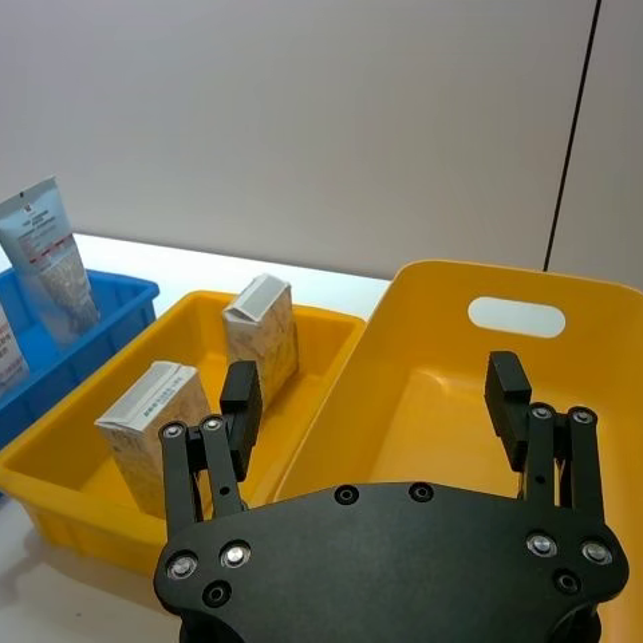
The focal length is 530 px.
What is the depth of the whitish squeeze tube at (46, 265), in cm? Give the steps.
Real span: about 5.5 cm
Opposite edges: (21, 280), (78, 249)
Span in the image = sqrt((78 - 21)^2 + (280 - 249)^2) = 65 px
Distance = focal length * real span / span in the image = 530 * 5.5 / 65 = 44.8 cm
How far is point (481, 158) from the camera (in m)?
0.562
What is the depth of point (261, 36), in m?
0.570
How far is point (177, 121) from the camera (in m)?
0.658
